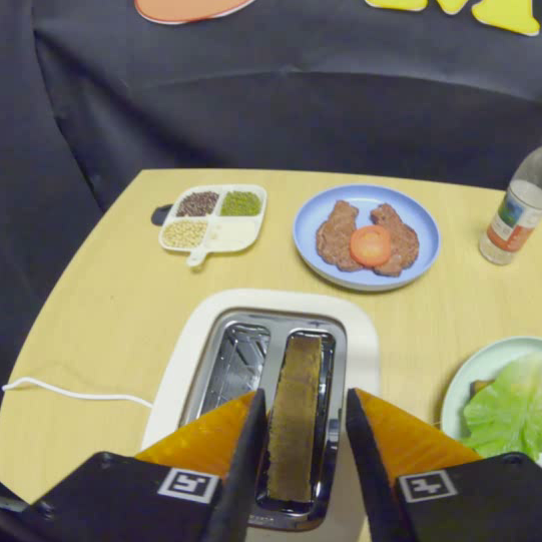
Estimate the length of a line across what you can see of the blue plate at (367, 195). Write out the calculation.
True size ≈ 21.0 cm
Edge pixels: (294, 237), (439, 237)
Apparent size = 439 - 294 = 145 px
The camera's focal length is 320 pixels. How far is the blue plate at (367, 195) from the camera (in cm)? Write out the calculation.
Distance from the camera = focal length · true size / apparent size = 320 · 21.0 / 145 = 46.3 cm
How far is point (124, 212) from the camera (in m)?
0.523
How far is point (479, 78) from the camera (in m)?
0.490
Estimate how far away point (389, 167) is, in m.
0.691
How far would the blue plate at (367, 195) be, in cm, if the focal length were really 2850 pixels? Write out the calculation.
Distance from the camera = focal length · true size / apparent size = 2850 · 21.0 / 145 = 412.8 cm
